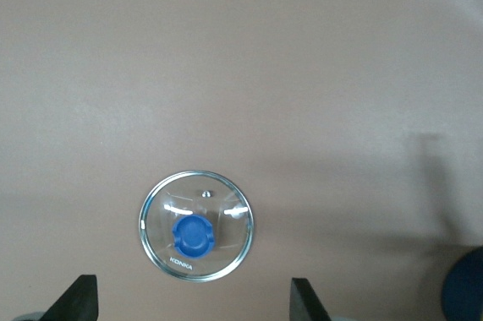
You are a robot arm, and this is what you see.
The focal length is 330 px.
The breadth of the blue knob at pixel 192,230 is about 5.4 cm.
